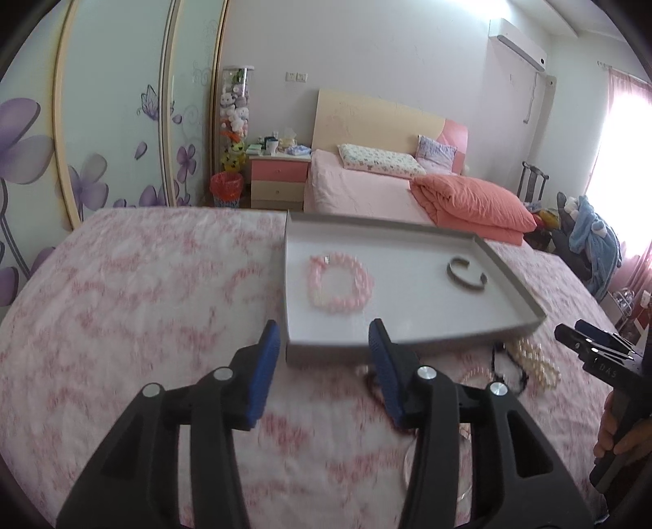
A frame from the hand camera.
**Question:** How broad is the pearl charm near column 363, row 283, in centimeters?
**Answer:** 7.4 cm.

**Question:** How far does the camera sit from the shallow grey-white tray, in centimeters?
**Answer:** 26.5 cm.

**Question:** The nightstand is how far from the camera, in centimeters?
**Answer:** 183.1 cm.

